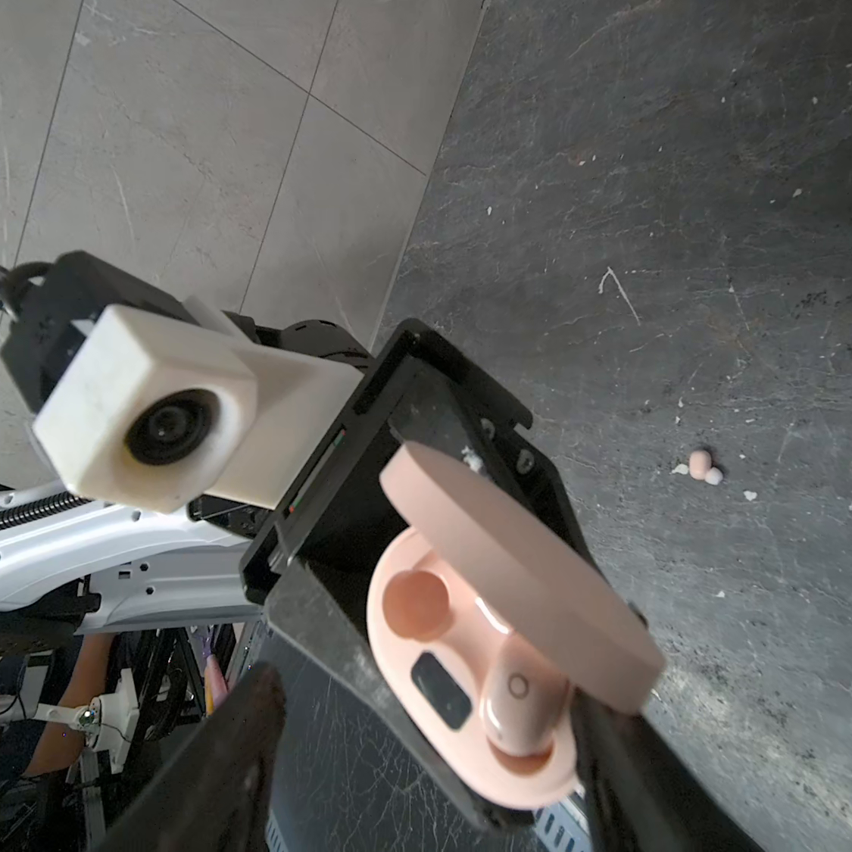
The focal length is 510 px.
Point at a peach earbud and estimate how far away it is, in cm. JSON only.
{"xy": [524, 689], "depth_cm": 9.7}
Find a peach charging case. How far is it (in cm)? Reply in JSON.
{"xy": [519, 582], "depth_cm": 8.0}
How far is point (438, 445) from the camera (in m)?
0.133
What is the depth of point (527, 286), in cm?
57.2
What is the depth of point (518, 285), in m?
0.582
